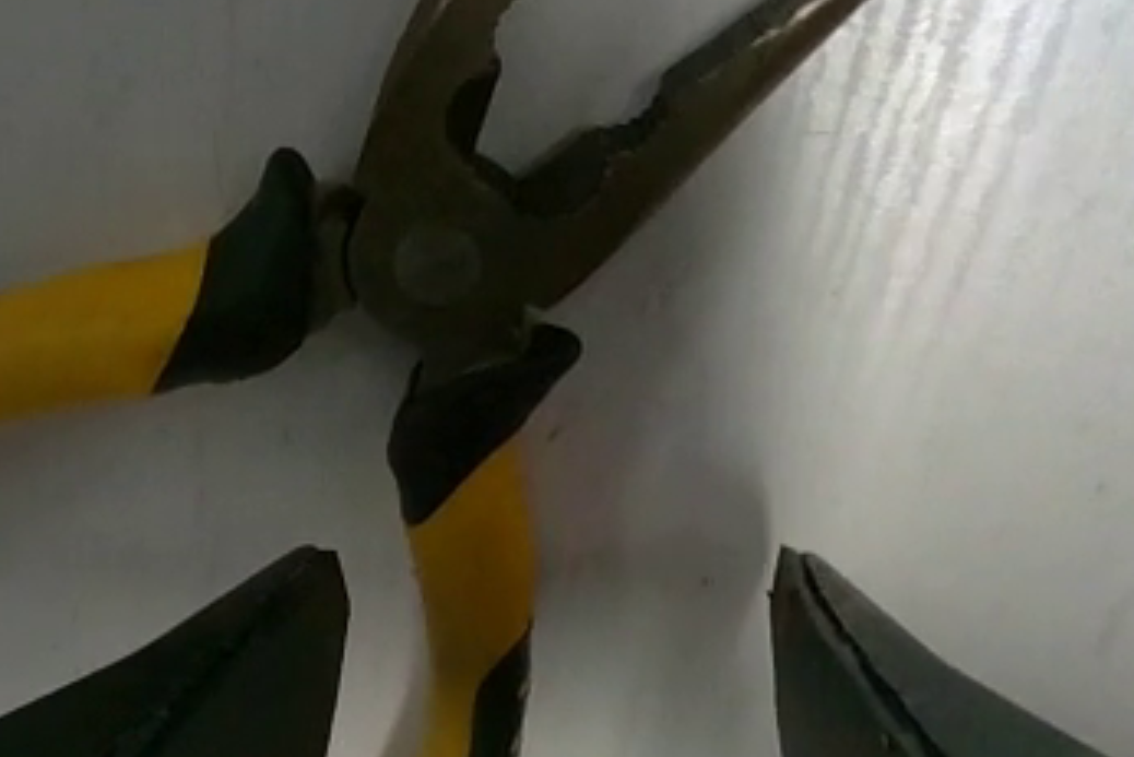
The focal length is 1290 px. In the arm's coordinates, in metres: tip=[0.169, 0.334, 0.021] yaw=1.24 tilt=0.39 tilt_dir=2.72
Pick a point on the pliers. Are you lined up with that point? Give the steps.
Pliers: at (450, 247)
Spot straight below the gripper: (553, 560)
Error right in the image ≈ -0.010 m
Error up in the image ≈ 0.041 m
Image right, in the arm's axes = (cos(yaw), sin(yaw)) = (cos(1.24), sin(1.24)) = (0.325, 0.946)
Image up, in the arm's axes = (-sin(yaw), cos(yaw)) = (-0.946, 0.325)
Move = error right · image right + error up · image up = -0.010 · (0.325, 0.946) + 0.041 · (-0.946, 0.325) = (-0.042, 0.004) m
Goal = tip + move = (0.169, 0.334) + (-0.042, 0.004) = (0.127, 0.338) m
Length of the move = √((-0.042)² + 0.004²) = 0.042 m
Lined up (within 0.02 m)? 0.042 ≥ 0.02, so no
